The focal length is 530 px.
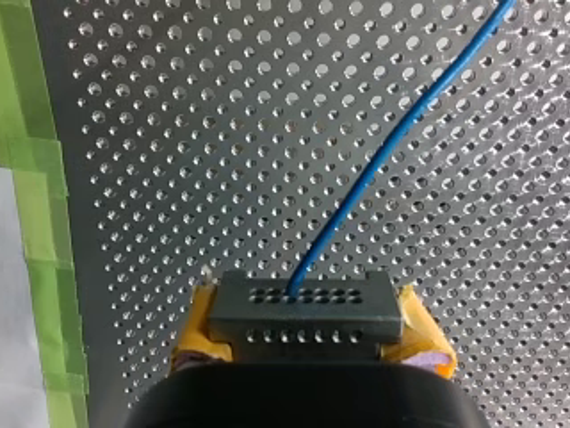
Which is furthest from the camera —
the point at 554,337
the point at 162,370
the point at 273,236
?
the point at 162,370

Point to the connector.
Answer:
(305, 314)

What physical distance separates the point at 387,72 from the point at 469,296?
206mm

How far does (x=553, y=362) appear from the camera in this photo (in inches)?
18.96

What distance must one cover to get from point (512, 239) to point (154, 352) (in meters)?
0.329

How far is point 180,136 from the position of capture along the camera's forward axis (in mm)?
400

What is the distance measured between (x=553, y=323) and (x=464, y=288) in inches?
3.52

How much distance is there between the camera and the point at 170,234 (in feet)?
1.440

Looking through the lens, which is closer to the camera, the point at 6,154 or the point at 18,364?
the point at 6,154

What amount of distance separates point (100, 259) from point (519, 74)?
0.352 metres

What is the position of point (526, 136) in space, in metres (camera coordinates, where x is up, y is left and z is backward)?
(0.056, -0.175, -0.387)

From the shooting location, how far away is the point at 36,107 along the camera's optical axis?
0.395m

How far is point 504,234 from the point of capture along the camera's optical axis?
1.393 ft

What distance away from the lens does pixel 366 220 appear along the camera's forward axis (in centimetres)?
42.4

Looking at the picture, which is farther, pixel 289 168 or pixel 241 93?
pixel 289 168

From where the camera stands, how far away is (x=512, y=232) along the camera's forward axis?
42.3 centimetres

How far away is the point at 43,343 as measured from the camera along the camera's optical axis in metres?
0.499

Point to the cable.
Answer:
[385,152]

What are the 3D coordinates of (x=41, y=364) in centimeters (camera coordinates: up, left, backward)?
(-14.2, 22.9, -51.1)
